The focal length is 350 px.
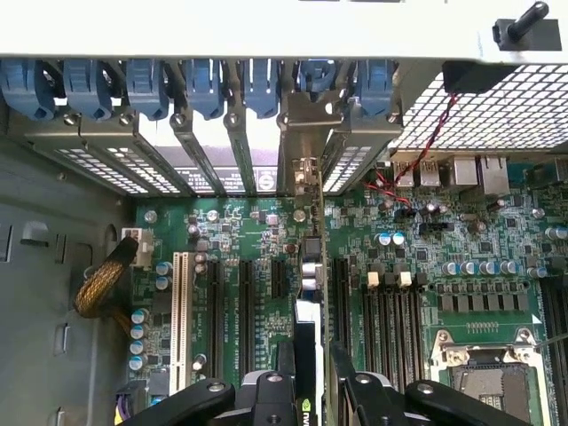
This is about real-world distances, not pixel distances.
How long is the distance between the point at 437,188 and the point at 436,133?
0.11m

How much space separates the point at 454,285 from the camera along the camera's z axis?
23.5 cm

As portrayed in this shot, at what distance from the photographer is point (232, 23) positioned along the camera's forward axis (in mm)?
94

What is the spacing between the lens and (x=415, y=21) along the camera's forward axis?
3.79 inches

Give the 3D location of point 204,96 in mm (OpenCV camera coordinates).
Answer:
(-28, -43, 123)

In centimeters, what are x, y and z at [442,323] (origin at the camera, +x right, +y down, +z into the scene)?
(10.6, 7.1, 23.2)

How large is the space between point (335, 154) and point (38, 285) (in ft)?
0.47

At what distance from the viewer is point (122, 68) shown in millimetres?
123

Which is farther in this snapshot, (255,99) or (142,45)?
(255,99)

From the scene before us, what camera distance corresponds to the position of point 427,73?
0.13 m

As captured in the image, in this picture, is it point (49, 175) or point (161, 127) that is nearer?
point (161, 127)

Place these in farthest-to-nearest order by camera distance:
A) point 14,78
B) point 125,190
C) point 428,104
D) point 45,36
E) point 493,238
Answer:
point 493,238 > point 125,190 > point 428,104 > point 14,78 > point 45,36

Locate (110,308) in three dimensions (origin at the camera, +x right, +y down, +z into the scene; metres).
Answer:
(-0.101, 0.054, 0.204)

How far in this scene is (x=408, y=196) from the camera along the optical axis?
9.58 inches

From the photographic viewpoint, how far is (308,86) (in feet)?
0.42

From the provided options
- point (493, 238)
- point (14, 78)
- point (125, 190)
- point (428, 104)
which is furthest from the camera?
point (493, 238)

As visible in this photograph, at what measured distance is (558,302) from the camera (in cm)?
23.6

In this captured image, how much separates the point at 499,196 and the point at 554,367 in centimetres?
12.1

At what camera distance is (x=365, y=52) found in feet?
0.31

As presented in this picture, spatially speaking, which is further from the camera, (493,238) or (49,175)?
(493,238)

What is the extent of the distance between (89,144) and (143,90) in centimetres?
3.8

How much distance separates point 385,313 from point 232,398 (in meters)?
0.16

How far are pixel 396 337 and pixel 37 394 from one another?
197 millimetres
